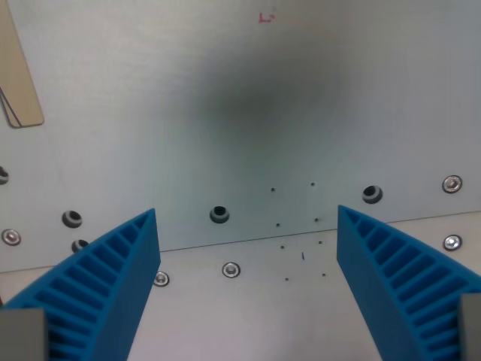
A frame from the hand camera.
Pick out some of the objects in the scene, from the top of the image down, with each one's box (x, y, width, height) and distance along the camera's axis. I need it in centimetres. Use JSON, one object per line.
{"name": "wooden board", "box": [0, 0, 44, 128], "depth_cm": 38.5}
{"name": "metal screw", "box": [442, 175, 20, 18], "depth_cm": 41.8}
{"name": "metal screw", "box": [2, 229, 19, 17], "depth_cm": 43.8}
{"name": "metal screw", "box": [443, 235, 19, 16], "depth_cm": 44.4}
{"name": "metal screw", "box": [222, 262, 18, 16], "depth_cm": 45.2}
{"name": "metal screw", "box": [153, 272, 17, 15], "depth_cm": 45.5}

